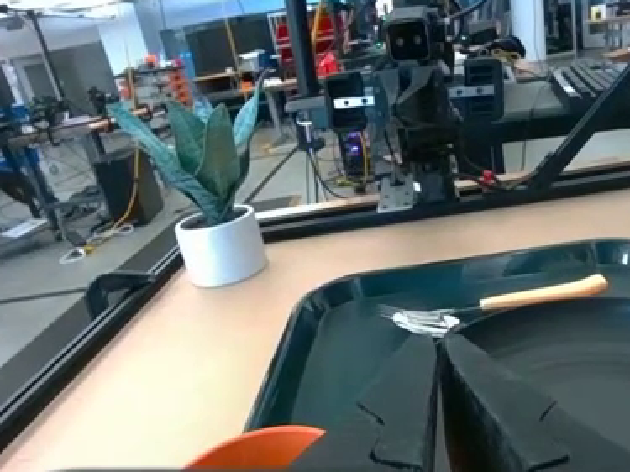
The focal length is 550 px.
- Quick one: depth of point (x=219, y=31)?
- approximately 4714 millimeters
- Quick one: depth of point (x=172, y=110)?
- approximately 627 millimeters
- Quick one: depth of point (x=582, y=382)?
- approximately 324 millimeters
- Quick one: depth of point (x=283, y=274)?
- approximately 679 millimeters
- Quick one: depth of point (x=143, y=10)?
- approximately 4738 millimeters
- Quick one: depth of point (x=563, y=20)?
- approximately 3925 millimeters
